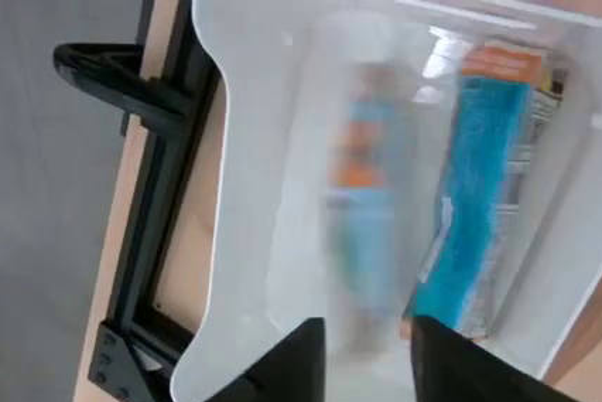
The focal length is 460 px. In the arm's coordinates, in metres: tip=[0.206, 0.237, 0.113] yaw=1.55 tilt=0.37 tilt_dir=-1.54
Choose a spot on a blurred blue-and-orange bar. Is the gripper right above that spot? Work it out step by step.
Blurred blue-and-orange bar: at (362, 213)
Where the gripper would land: (439, 221)
Gap right in the image ~ -0.038 m
Gap up in the image ~ -0.002 m
Image right, in the arm's axes = (cos(yaw), sin(yaw)) = (cos(1.55), sin(1.55)) = (0.021, 1.000)
Image up, in the arm's axes = (-sin(yaw), cos(yaw)) = (-1.000, 0.021)
Move = gap right * image right + gap up * image up = -0.038 * (0.021, 1.000) + (-0.002) * (-1.000, 0.021) = (0.001, -0.038) m
New position = tip + move = (0.206, 0.237) + (0.001, -0.038) = (0.207, 0.199) m
Length of the move = sqrt(0.001**2 + (-0.038)**2) = 0.038 m
Lined up (within 0.02 m)? 0.038 >= 0.02, so no
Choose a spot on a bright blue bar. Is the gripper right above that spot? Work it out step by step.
Bright blue bar: at (482, 213)
Where the gripper would land: (439, 221)
Gap right in the image ~ 0.017 m
Gap up in the image ~ 0.006 m
Image right, in the arm's axes = (cos(yaw), sin(yaw)) = (cos(1.55), sin(1.55)) = (0.021, 1.000)
Image up, in the arm's axes = (-sin(yaw), cos(yaw)) = (-1.000, 0.021)
Move = gap right * image right + gap up * image up = 0.017 * (0.021, 1.000) + 0.006 * (-1.000, 0.021) = (-0.006, 0.017) m
New position = tip + move = (0.206, 0.237) + (-0.006, 0.017) = (0.200, 0.254) m
Length of the move = sqrt((-0.006)**2 + 0.017**2) = 0.018 m
Lined up (within 0.02 m)? 0.018 < 0.02, so yes
